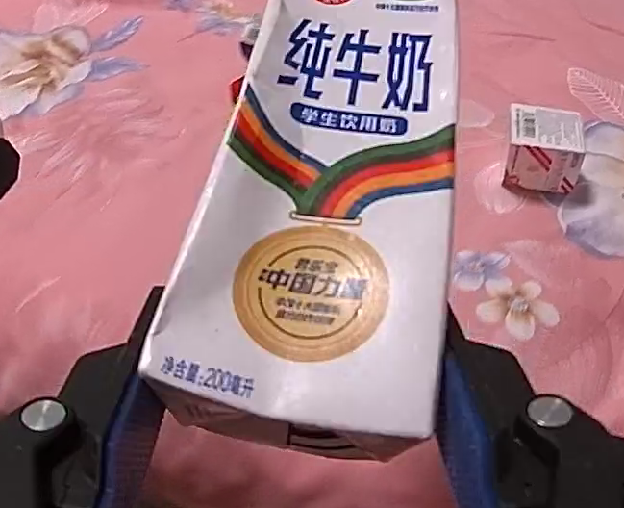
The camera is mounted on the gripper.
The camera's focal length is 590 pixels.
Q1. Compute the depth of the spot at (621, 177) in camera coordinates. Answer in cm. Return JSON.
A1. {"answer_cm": 42.4}

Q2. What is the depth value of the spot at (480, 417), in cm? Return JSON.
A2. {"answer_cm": 8.6}

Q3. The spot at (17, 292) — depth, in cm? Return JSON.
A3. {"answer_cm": 33.6}

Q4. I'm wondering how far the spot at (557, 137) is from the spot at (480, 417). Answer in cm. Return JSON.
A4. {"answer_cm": 34.7}

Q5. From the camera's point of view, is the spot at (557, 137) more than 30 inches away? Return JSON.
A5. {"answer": false}

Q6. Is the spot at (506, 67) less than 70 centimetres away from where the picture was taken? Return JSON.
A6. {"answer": true}

